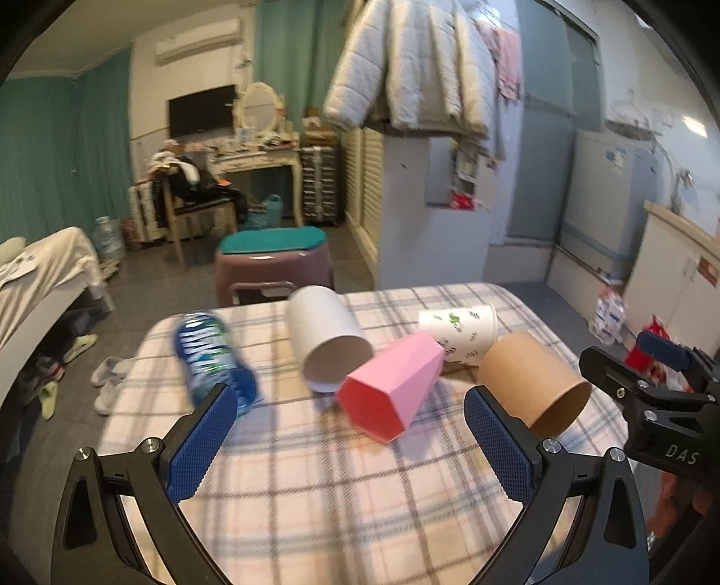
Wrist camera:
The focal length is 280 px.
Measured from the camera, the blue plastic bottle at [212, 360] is 8 inches away.
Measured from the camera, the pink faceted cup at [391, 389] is 7 inches away.
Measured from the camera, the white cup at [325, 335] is 9 inches away.
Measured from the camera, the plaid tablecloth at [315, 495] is 7 inches away.
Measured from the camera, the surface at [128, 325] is 46 inches away.
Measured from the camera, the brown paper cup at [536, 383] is 7 inches away.
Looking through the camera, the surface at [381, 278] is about 54 inches away.
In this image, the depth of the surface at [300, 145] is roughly 80 inches.
